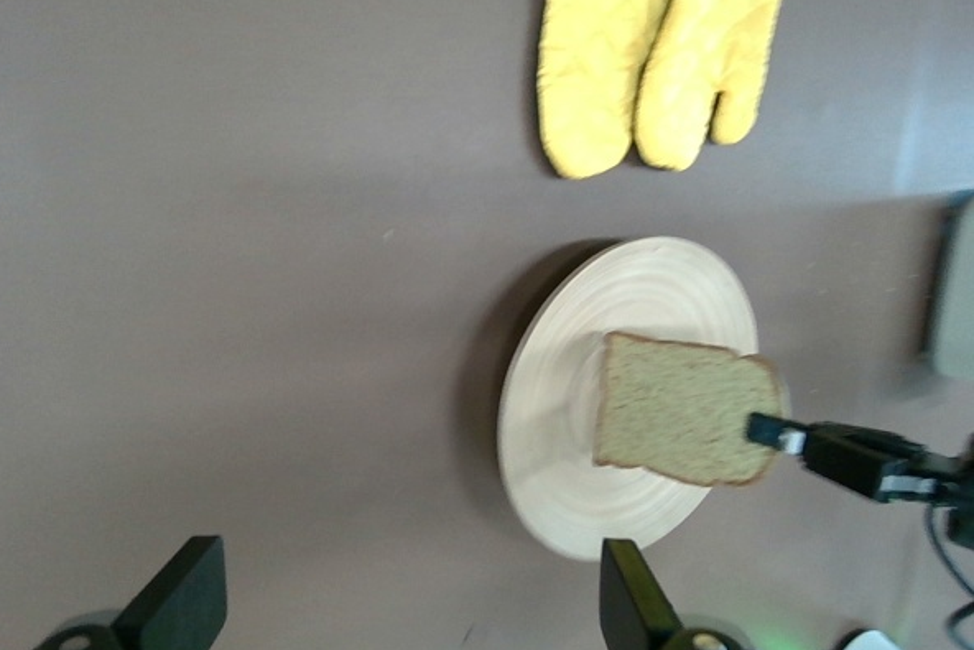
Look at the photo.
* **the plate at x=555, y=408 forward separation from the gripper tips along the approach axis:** 39.1cm
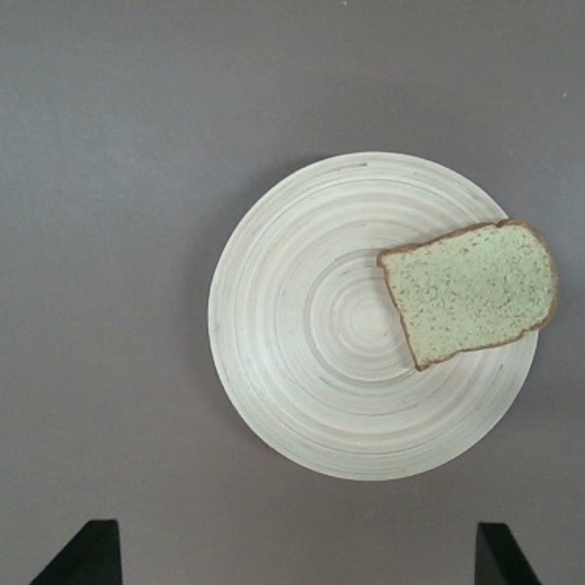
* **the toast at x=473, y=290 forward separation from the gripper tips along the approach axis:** 38.1cm
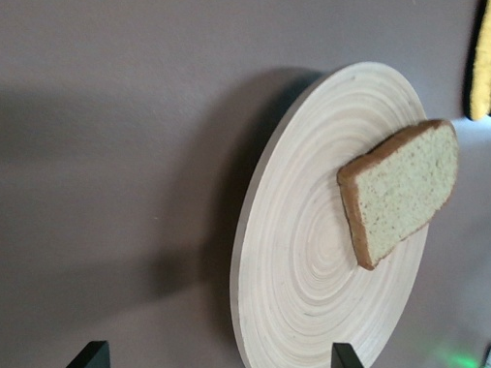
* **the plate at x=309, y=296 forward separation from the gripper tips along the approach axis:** 17.7cm
